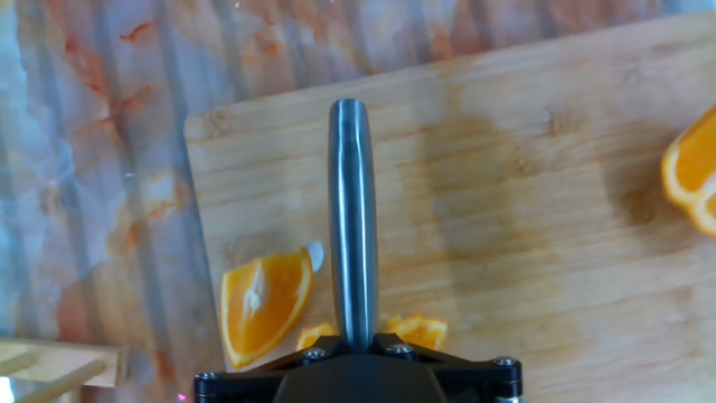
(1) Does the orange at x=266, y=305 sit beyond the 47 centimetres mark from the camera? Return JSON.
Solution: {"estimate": false}
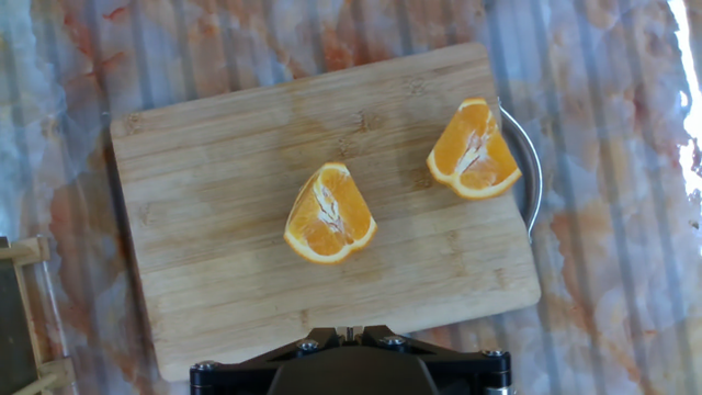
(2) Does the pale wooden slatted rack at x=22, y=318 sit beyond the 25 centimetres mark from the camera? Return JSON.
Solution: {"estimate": true}
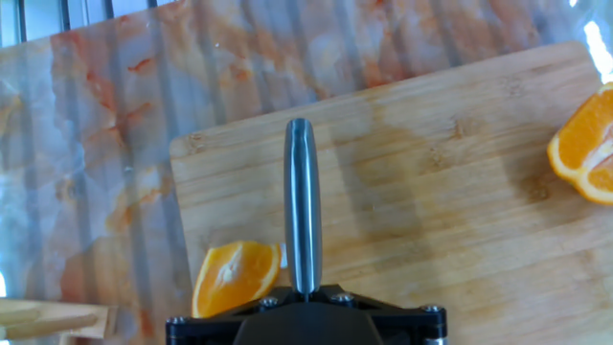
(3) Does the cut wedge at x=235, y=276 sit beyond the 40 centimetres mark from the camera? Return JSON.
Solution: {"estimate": false}
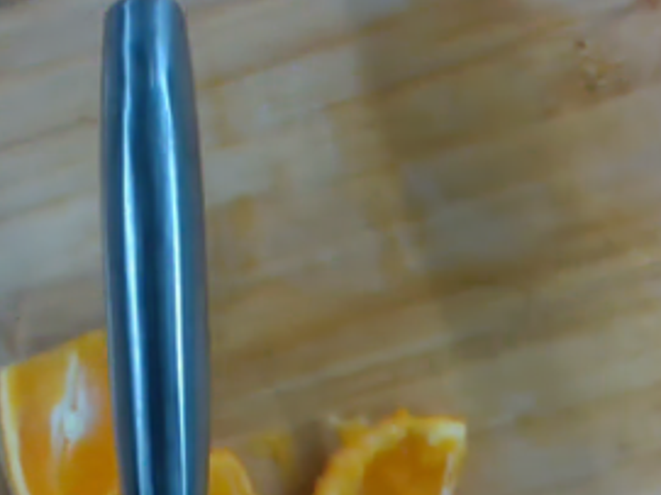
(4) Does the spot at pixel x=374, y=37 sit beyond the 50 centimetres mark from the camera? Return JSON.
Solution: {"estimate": false}
